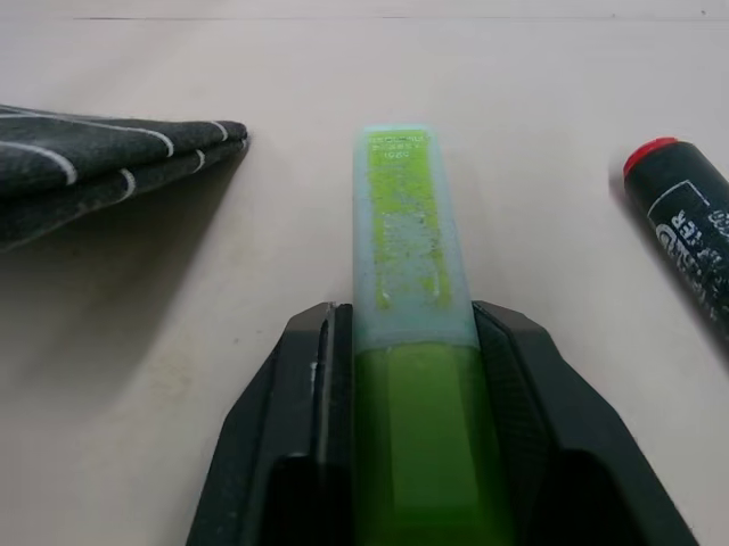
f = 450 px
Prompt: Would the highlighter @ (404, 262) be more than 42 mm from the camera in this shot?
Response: yes

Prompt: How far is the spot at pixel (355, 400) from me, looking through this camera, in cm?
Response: 8 cm

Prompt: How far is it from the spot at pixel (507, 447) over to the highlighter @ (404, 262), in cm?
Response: 4 cm

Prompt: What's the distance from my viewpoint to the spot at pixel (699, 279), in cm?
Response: 10 cm

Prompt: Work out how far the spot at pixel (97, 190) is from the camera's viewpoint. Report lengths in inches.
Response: 3 in

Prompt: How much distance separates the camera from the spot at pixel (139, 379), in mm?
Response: 100 mm

